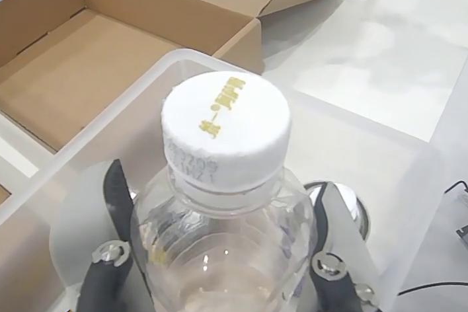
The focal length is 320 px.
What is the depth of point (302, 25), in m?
0.396
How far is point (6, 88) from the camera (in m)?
0.391
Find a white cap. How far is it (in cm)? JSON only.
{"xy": [227, 134], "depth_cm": 7.6}
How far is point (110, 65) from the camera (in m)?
0.391
